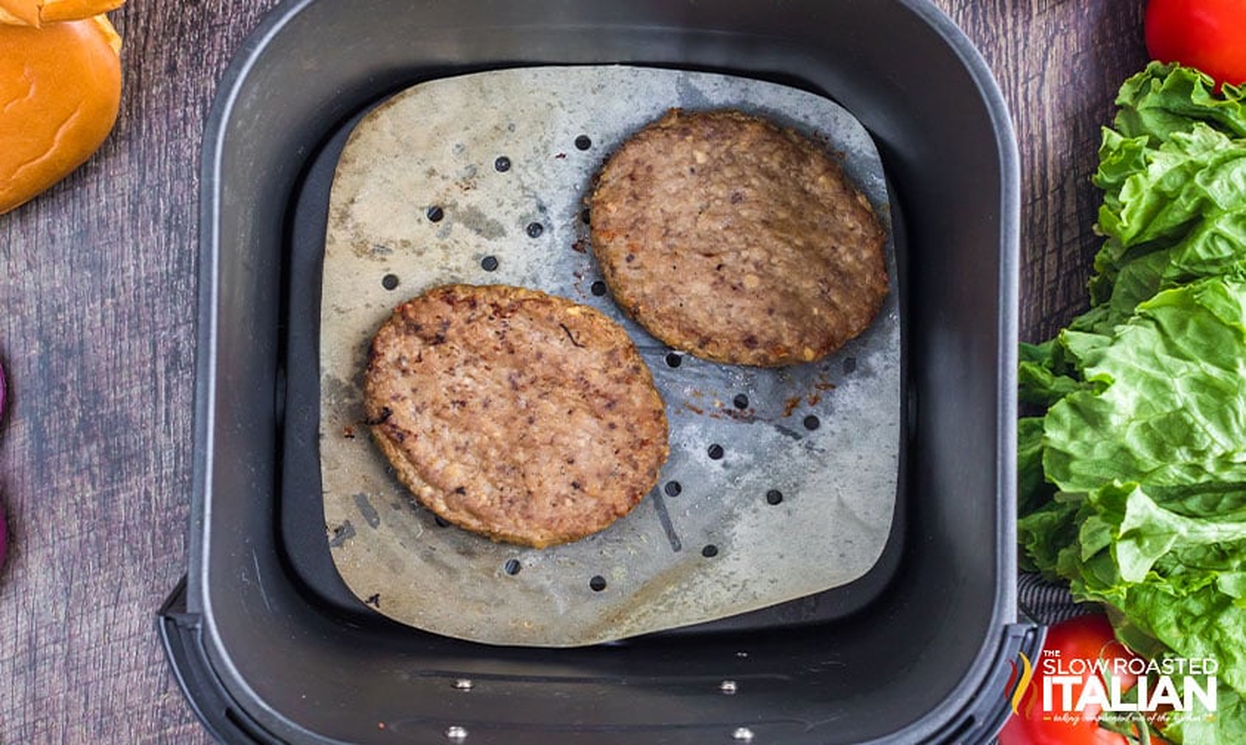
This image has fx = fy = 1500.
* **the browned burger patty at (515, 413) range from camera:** 50.2 centimetres
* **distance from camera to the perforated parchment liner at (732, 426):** 51.4 centimetres
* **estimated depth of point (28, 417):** 51.1 centimetres
